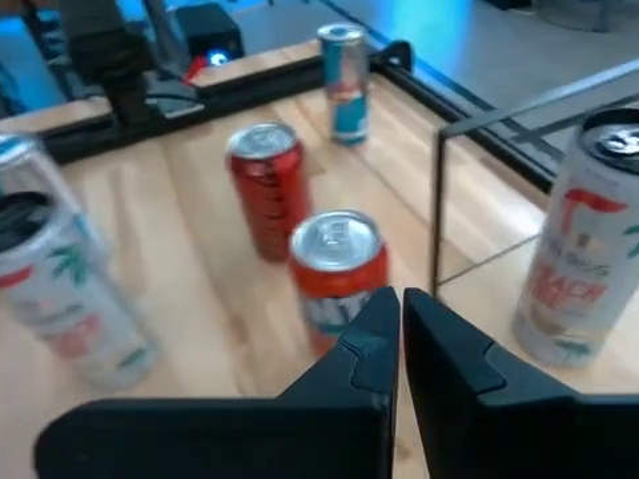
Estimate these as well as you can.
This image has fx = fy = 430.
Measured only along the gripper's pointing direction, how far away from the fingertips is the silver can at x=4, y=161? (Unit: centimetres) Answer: ~23.7 cm
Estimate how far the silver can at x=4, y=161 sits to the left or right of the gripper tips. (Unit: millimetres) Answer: left: 296 mm
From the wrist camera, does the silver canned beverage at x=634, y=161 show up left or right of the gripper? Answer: right
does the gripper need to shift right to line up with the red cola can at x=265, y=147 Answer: nope
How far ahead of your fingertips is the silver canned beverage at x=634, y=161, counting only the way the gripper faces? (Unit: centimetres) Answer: ~8.7 cm
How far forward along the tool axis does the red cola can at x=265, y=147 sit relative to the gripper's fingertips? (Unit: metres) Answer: ~0.253 m
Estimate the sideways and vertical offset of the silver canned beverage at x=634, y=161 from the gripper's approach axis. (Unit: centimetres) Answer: right: 10.3 cm; up: 2.1 cm
